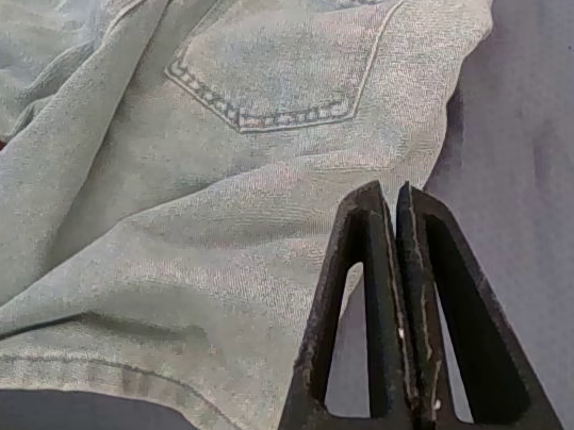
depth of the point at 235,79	431 mm
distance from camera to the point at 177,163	423 mm
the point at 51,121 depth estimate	397 mm
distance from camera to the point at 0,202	391 mm
